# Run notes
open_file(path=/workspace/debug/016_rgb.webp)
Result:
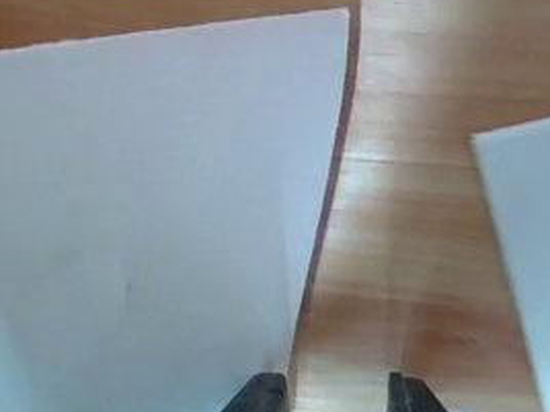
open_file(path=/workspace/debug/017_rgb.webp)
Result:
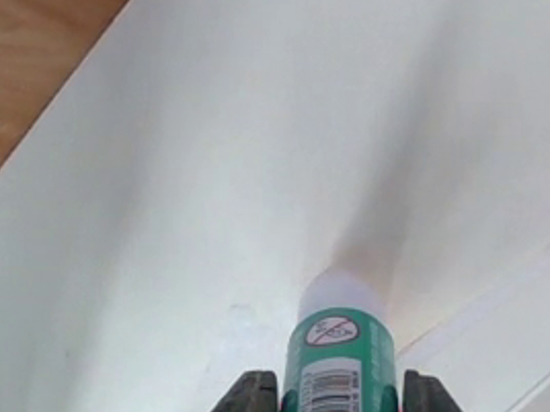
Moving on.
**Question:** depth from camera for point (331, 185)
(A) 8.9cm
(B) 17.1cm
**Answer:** (B)

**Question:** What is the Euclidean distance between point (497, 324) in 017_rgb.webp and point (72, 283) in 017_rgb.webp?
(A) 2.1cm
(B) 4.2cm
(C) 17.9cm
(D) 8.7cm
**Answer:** (D)

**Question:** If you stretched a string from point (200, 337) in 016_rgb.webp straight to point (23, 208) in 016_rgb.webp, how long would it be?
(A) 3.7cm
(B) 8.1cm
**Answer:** (A)

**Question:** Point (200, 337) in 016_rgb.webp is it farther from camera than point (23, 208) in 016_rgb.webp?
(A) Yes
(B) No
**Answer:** (A)

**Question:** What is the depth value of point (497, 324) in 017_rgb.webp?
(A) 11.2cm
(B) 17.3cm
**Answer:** (B)

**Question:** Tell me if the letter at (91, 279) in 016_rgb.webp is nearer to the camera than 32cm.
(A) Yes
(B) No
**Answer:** (A)

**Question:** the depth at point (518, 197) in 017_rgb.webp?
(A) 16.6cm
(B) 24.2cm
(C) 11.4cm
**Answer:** (A)

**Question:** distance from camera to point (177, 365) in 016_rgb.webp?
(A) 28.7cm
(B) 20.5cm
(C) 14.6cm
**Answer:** (C)

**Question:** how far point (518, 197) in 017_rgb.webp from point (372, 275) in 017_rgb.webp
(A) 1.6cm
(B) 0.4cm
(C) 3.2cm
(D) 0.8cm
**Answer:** (C)

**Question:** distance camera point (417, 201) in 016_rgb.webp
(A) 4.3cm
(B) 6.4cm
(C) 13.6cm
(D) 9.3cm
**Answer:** (C)

